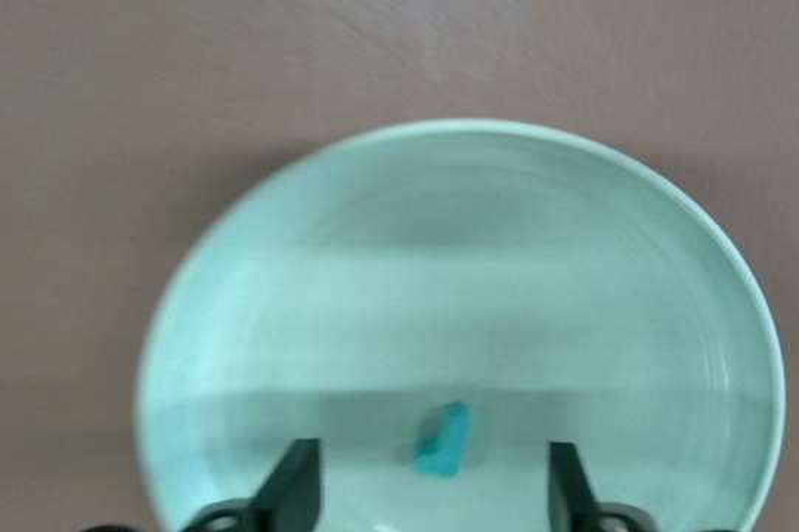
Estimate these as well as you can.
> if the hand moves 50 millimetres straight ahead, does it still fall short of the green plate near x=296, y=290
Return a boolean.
False
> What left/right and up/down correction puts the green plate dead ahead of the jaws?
Left: 47 millimetres, then up: 48 millimetres
